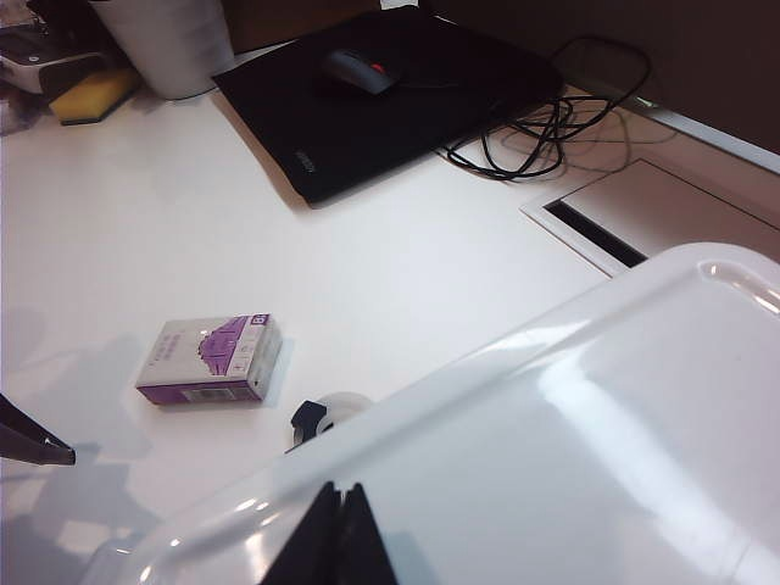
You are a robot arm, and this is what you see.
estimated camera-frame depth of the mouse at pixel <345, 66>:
58.7 cm.
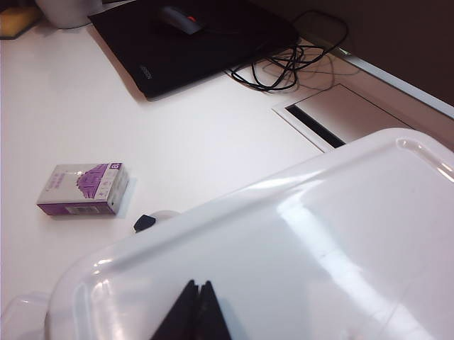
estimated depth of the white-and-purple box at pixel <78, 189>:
33.1 cm.
